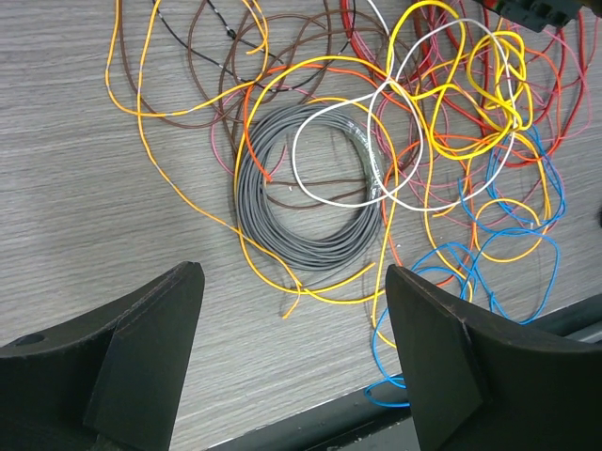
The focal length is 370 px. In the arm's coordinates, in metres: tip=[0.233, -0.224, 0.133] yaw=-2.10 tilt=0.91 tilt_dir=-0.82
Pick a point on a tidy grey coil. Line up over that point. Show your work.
Tidy grey coil: at (304, 254)
Spot straight below the gripper: (236, 250)
Offset right in the image ≈ 0.047 m
Offset up in the image ≈ -0.004 m
Image right, in the arm's axes = (cos(yaw), sin(yaw)) = (cos(-2.10), sin(-2.10)) = (-0.505, -0.863)
Image up, in the arm's axes = (-sin(yaw), cos(yaw)) = (0.863, -0.505)
Move = offset right * image right + offset up * image up = 0.047 * (-0.505, -0.863) + (-0.004) * (0.863, -0.505) = (-0.027, -0.039) m
New position = tip + move = (0.233, -0.224) + (-0.027, -0.039) = (0.206, -0.263) m
Distance to move = sqrt((-0.027)^2 + (-0.039)^2) = 0.047 m
Lined up already (within 0.02 m)? 0.047 >= 0.02, so no
